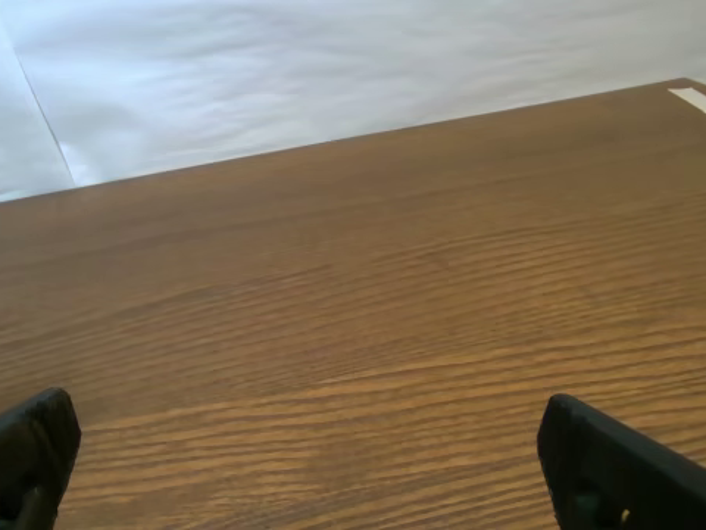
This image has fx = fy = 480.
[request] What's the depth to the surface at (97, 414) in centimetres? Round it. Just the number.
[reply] 29
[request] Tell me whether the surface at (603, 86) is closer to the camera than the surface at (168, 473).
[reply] No.
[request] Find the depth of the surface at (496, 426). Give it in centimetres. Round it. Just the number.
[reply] 27
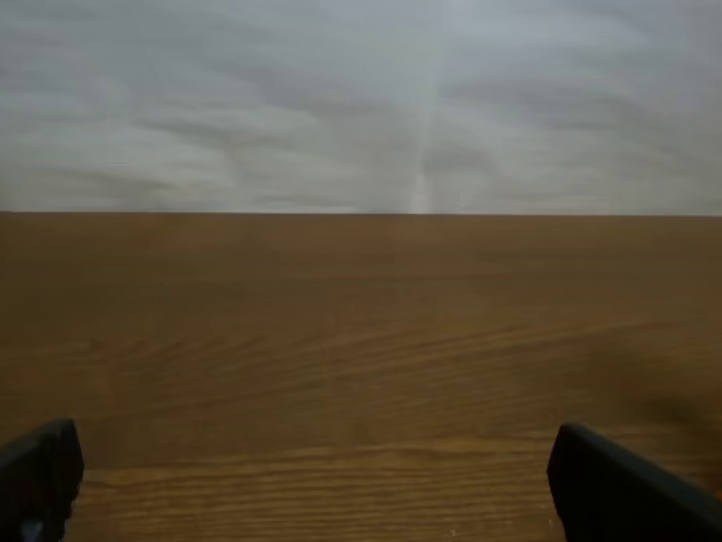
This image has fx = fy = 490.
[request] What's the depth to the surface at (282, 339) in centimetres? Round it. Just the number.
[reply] 40
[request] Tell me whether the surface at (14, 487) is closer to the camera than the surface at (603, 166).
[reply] Yes.
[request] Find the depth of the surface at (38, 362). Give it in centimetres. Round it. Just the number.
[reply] 34
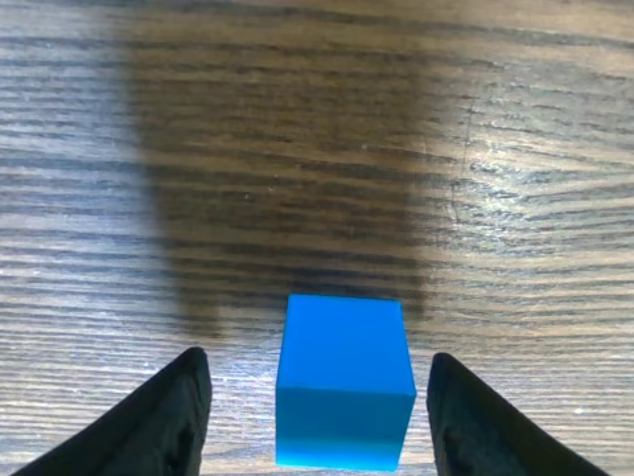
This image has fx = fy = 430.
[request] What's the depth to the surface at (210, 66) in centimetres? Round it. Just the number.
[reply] 7
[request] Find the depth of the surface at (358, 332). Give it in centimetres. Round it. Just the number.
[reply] 9
